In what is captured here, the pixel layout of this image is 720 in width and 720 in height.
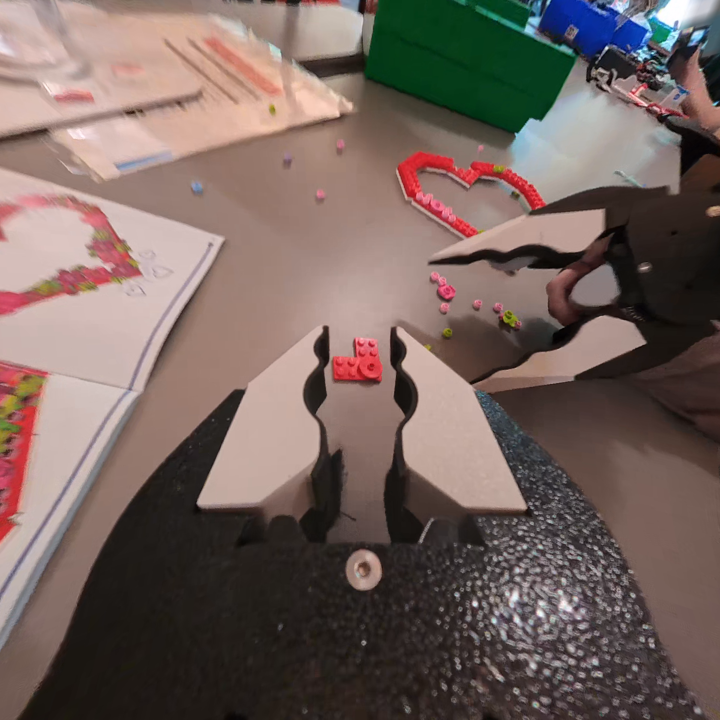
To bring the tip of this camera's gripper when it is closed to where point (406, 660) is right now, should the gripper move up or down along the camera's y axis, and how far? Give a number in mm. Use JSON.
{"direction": "down", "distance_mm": 56}

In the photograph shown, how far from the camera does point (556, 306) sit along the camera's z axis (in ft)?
0.771

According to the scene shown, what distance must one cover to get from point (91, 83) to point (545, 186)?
1.713ft

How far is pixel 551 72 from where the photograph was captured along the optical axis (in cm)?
41.9

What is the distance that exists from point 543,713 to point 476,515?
28mm

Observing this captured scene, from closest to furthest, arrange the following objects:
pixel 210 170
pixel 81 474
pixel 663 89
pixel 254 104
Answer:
pixel 81 474 < pixel 210 170 < pixel 254 104 < pixel 663 89

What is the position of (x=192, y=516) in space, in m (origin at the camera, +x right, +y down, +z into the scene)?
(-0.034, 0.032, 0.061)

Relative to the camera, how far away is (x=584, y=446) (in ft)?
0.737

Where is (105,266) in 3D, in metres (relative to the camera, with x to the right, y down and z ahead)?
(-0.150, -0.055, 0.178)

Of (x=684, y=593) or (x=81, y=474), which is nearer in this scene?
(x=81, y=474)

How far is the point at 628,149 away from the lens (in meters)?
0.717

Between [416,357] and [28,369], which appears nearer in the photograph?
[416,357]

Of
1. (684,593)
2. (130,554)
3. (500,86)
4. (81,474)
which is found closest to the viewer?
(130,554)

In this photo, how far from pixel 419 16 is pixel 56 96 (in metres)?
0.402

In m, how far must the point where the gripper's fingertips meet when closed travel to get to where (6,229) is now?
0.210

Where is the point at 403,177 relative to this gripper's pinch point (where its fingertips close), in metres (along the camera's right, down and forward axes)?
(0.045, -0.177, 0.165)

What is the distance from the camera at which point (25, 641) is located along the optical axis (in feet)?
0.355

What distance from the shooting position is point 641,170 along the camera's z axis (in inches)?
26.66

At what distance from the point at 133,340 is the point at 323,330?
11.1 cm

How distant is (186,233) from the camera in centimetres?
21.1

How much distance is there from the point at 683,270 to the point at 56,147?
40.8cm

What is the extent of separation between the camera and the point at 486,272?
0.293 m

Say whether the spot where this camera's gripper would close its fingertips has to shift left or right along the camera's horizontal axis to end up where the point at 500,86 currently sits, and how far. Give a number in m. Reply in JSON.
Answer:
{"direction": "right", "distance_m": 0.202}

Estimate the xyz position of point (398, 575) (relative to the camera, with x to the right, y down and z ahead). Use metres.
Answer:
(0.006, 0.035, 0.049)

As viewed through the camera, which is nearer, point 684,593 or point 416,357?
point 416,357

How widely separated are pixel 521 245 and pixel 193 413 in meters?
0.216

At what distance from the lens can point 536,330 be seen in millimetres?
273
